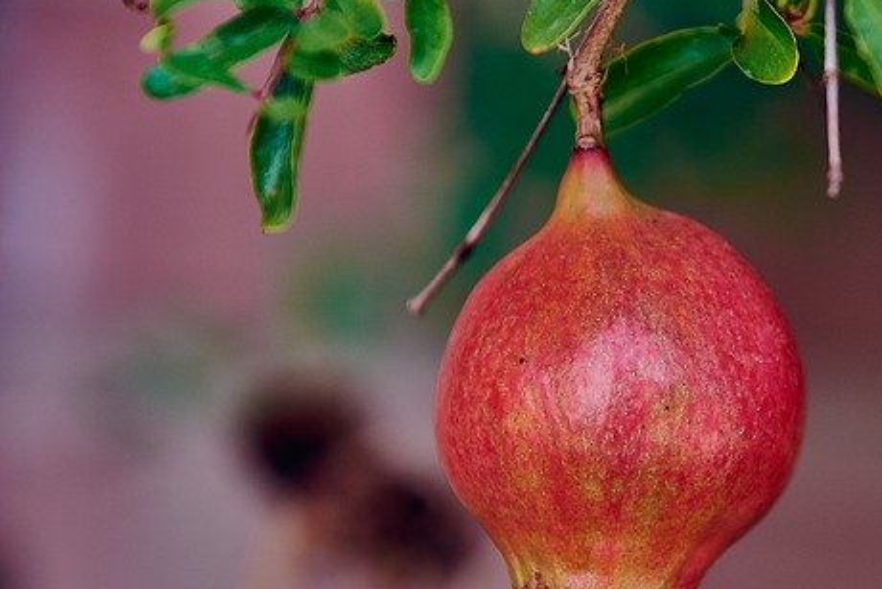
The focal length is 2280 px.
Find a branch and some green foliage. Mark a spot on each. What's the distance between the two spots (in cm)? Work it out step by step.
Branch: pixel (487, 210), depth ≈ 35.4 cm
Green foliage: pixel (278, 150), depth ≈ 34.2 cm
Gap in the image plane ≈ 3.2 cm
Depth gap = 35.4 - 34.2 = 1.2 cm
Distance = √(gap in the image plane² + depth gap²) = √(3.2² + 1.2²) = 3.4 cm
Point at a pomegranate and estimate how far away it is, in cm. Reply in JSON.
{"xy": [614, 447], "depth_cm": 31.4}
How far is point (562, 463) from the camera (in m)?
0.32
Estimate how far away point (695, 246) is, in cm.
32.8
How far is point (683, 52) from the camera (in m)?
0.36
